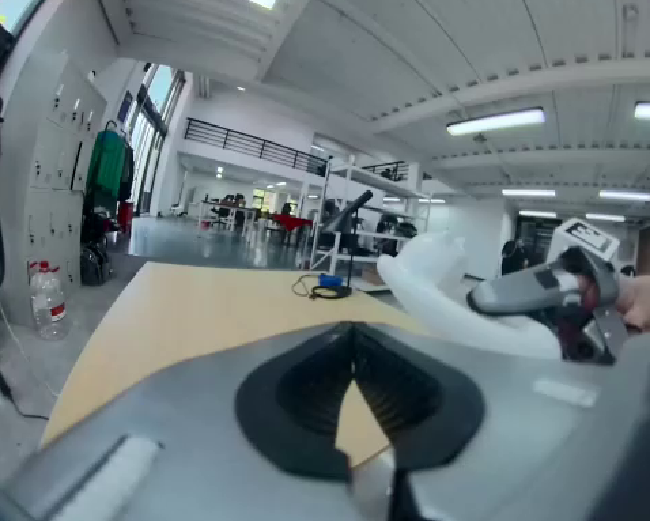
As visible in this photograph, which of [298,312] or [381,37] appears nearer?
[298,312]

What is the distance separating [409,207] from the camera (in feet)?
11.077

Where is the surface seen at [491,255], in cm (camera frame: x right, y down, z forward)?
(416.8, 0.4, 421.0)

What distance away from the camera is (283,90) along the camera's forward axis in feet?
6.217

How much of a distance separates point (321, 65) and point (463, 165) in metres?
2.894

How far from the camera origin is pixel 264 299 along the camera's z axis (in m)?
0.715

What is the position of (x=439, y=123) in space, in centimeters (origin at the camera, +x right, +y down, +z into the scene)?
(153.6, -182.3, 209.5)

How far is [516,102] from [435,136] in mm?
1363

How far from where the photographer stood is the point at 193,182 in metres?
5.083

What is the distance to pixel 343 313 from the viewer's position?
71.3 centimetres

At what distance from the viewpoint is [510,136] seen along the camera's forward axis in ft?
5.856

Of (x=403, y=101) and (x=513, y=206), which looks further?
(x=513, y=206)

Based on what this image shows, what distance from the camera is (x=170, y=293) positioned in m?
0.595

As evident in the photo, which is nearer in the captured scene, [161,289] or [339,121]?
[161,289]

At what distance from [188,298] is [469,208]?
5.841m

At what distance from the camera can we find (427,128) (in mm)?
2330

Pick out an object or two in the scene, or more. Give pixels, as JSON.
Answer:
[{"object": "soap dish", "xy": [448, 279]}]

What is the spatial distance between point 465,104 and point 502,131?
1022mm
